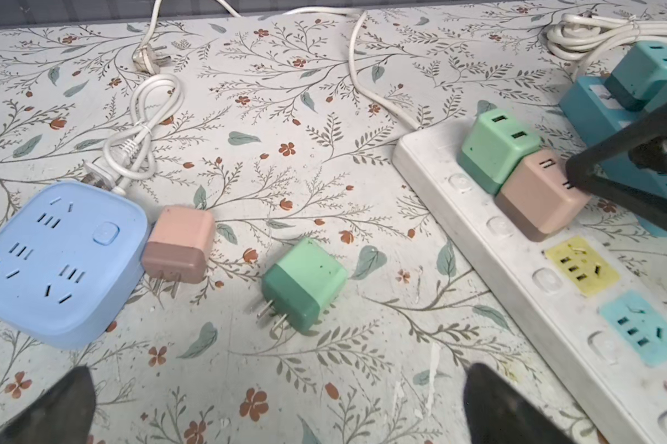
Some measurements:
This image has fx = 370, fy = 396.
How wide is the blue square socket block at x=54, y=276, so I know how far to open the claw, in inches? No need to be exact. 4 in.
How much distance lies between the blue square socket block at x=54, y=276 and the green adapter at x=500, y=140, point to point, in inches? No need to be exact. 12 in.
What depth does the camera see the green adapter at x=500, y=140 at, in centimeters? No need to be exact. 26 cm.
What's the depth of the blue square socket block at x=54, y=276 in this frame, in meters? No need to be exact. 0.24 m.
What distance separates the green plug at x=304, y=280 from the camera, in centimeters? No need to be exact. 24 cm.
